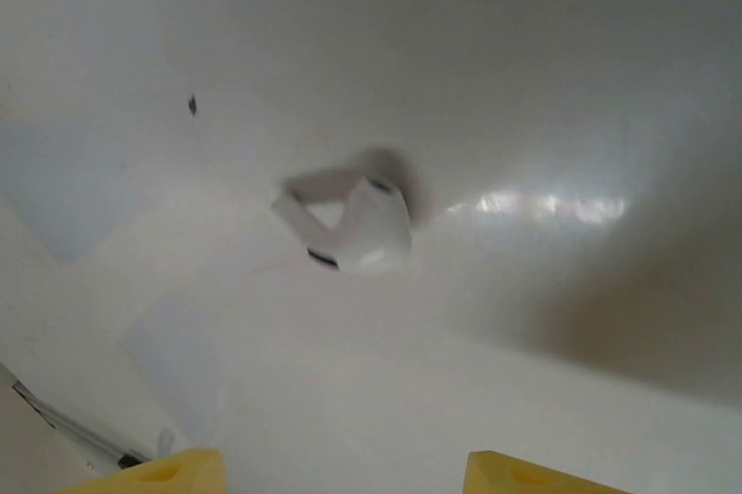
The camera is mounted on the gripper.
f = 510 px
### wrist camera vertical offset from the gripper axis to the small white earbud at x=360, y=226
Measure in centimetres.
up 4.4 cm

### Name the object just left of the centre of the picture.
a white earbud

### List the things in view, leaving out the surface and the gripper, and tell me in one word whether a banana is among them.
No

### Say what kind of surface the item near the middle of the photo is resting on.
a shiny white surface

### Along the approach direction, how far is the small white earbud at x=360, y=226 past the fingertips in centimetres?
1.3 cm

